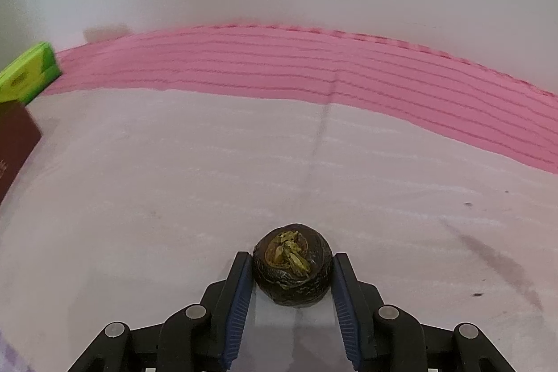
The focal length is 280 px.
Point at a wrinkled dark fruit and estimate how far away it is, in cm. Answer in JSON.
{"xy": [293, 257], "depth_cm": 10.8}
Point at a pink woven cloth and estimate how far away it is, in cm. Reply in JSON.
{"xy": [468, 102], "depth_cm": 20.8}
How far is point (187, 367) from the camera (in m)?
0.05
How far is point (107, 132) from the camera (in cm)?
19.3
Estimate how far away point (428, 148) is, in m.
0.17
